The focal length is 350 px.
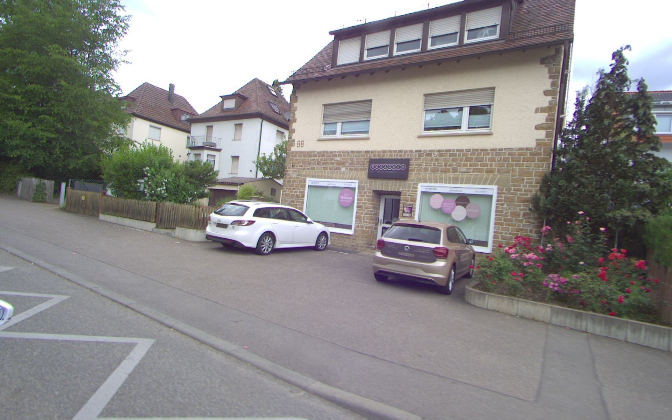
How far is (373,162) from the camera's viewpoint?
1309cm

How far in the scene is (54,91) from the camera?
19188 millimetres

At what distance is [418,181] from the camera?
40.2 ft

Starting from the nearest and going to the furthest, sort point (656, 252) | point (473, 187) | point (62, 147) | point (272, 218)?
1. point (656, 252)
2. point (272, 218)
3. point (473, 187)
4. point (62, 147)

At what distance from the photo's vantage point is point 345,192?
1388cm

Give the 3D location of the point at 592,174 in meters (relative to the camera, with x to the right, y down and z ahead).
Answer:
(6.89, -1.17, 9.33)

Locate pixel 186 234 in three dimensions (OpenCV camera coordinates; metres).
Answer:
(-4.82, 0.47, 11.02)

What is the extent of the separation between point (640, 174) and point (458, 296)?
5.63m

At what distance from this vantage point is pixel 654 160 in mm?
8383

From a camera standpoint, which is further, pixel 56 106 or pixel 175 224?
pixel 56 106

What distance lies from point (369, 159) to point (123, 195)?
955 cm

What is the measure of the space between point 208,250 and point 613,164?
1092cm

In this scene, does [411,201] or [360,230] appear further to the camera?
[360,230]

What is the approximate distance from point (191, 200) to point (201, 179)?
1.08 m

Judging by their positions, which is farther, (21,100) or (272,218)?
(21,100)

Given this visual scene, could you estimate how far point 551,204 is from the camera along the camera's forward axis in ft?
31.0

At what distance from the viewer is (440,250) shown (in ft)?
22.8

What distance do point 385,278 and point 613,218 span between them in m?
5.75

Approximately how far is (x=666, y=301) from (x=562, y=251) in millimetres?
1889

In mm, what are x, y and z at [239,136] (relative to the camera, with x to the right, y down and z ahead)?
(-8856, -7190, 31199)

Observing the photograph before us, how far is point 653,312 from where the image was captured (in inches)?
263

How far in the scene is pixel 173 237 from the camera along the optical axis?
37.2 ft

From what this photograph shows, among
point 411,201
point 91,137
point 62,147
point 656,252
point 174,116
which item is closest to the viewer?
point 656,252
